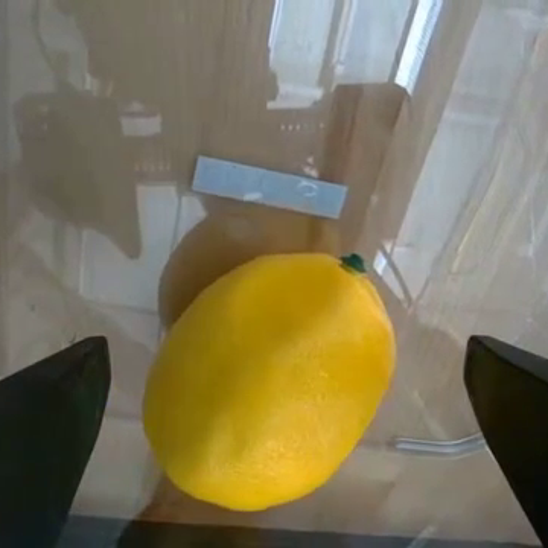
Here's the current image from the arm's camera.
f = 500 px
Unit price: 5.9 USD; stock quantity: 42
If I wanted my jaws lined up with the lemon at [270, 378], how far would I slide sideways?
0.2 inches left
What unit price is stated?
The stated unit price is 5.9 USD.
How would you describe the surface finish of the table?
Glossy and reflective
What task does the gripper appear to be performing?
Reaching to grasp a yellow fruit
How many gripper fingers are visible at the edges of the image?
Two gripper fingers are visible.
